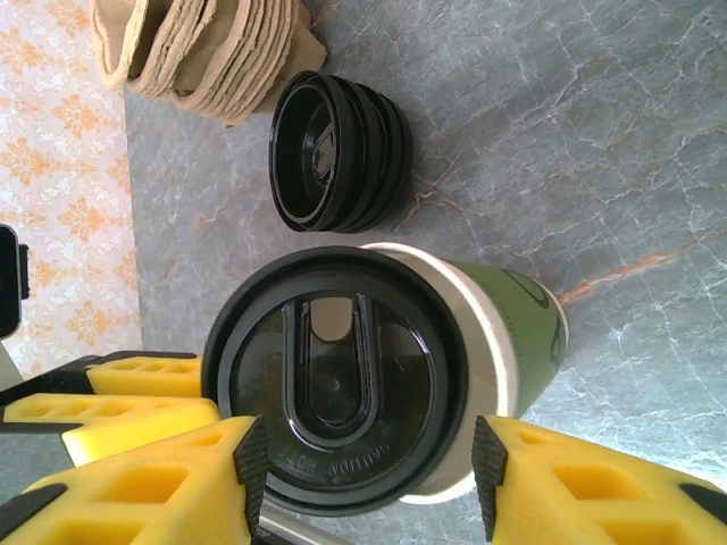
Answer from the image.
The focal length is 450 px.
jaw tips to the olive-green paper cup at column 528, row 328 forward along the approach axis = 6.7 cm
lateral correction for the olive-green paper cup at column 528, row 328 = right: 5.8 cm
